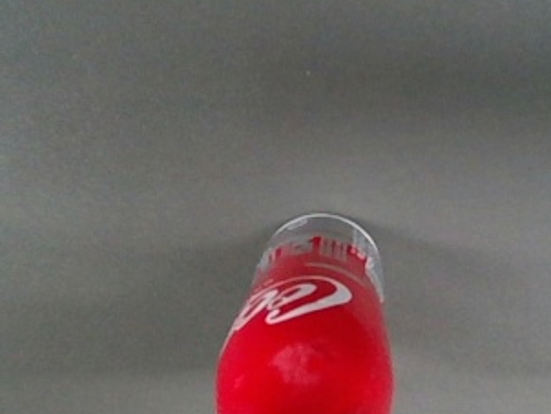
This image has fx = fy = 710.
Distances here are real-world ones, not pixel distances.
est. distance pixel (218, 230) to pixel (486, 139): 11.8 cm
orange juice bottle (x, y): not in the image
